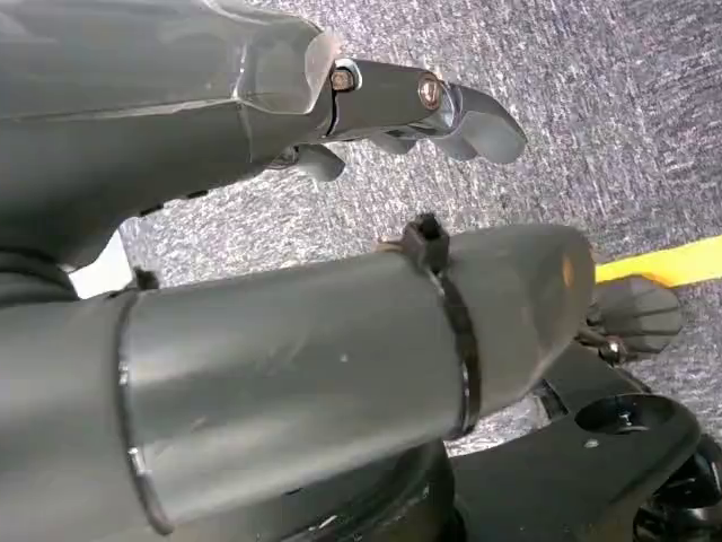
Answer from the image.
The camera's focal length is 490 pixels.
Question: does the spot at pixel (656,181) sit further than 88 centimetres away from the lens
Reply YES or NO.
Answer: NO.

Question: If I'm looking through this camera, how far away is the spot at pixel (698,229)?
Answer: 49.7 centimetres.

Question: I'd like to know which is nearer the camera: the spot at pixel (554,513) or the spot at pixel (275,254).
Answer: The spot at pixel (554,513).

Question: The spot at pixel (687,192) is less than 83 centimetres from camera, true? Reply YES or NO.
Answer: YES.

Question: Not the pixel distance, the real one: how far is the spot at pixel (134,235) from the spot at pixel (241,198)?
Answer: 35.2 centimetres.

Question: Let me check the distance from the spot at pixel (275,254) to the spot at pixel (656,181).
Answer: 60.3 centimetres.

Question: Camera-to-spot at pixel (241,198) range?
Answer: 89.6 centimetres.

